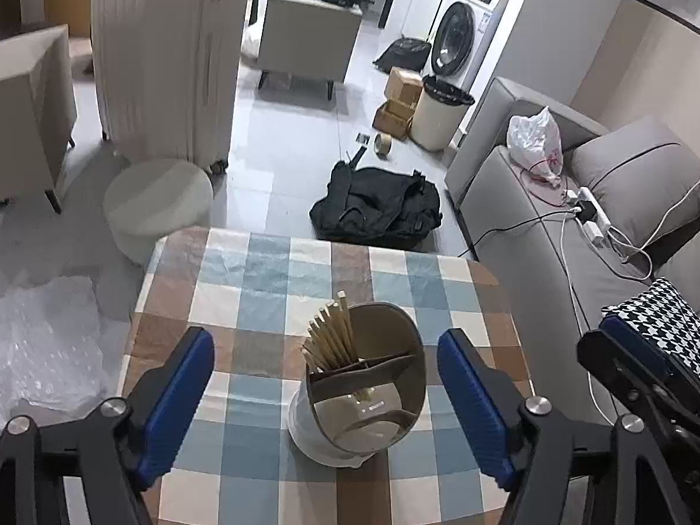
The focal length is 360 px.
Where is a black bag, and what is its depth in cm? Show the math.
Pixel: (368, 207)
Edges: (328, 186), (429, 232)
Apparent span = √((429 - 328)² + (232 - 186)²) = 111 px
Physical span ≈ 34.3 cm
Depth = focal length × physical span / apparent span = 360 × 34.3 / 111 = 111.2 cm
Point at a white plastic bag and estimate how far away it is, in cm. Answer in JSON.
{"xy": [534, 143], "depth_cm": 88.1}
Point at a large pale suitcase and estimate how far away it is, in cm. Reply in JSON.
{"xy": [170, 0], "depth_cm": 60.0}
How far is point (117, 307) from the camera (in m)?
0.75
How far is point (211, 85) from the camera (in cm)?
84.5
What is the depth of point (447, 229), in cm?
119.2
